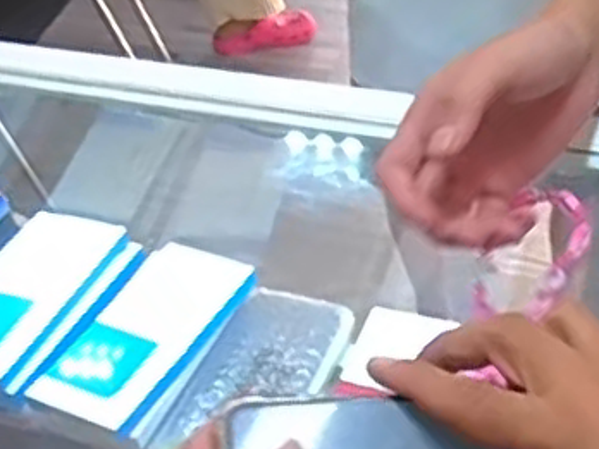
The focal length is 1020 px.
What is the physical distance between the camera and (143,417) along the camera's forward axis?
71.0 cm

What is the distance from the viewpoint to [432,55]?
3.684 feet

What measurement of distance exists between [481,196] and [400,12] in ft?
2.066

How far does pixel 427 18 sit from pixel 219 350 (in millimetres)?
516

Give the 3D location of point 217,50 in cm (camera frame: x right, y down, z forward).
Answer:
(-20.4, -43.9, 259.0)

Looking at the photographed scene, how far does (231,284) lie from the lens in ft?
2.570

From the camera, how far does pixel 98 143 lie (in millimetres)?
924

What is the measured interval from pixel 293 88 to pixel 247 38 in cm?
192.4

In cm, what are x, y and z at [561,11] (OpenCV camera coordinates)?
(13.5, -11.0, 51.7)

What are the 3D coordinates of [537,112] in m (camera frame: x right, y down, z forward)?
(0.125, -0.059, 0.530)

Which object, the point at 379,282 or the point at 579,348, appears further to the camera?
the point at 379,282

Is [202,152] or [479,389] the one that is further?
[202,152]

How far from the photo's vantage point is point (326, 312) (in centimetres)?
80.7

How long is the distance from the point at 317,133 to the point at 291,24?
1.900m

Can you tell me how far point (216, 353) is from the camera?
746 millimetres

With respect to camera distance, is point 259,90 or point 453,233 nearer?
point 453,233

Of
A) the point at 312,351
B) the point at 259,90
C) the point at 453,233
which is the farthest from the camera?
the point at 312,351

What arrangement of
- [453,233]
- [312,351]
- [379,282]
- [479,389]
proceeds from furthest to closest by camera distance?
[379,282] → [312,351] → [453,233] → [479,389]

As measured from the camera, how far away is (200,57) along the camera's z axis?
2620 millimetres

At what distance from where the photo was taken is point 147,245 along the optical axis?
84.0cm

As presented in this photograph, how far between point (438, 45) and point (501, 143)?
2.003 feet

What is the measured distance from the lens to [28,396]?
725 millimetres

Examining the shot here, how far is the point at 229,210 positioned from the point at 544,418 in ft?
1.722
